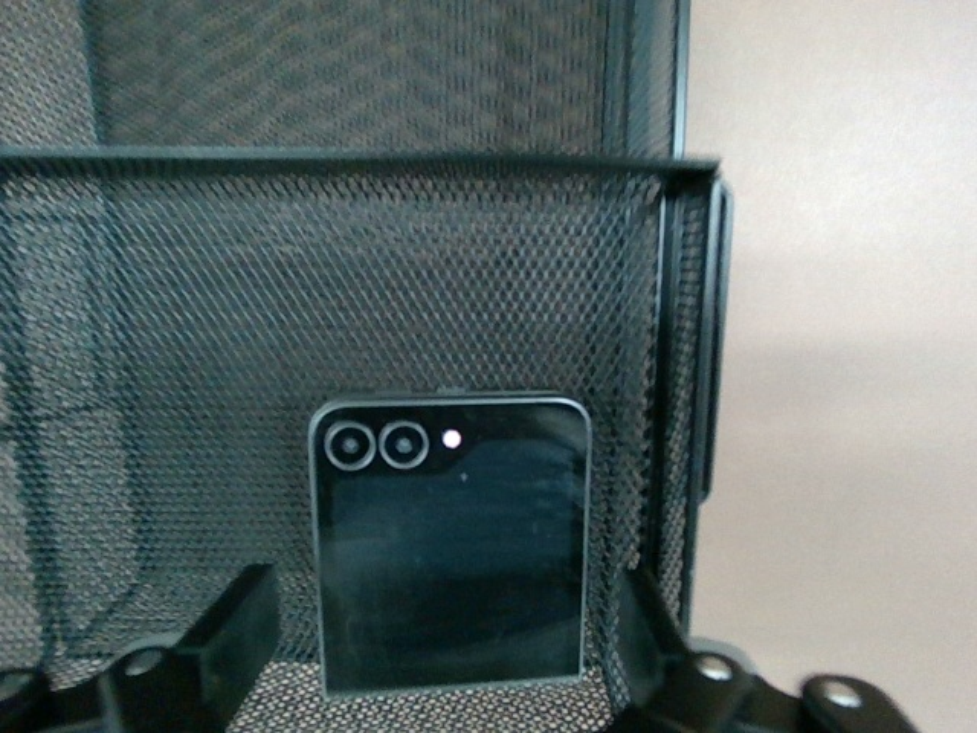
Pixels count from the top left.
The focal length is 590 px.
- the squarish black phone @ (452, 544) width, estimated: 84 millimeters
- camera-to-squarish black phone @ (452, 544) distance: 181 millimeters
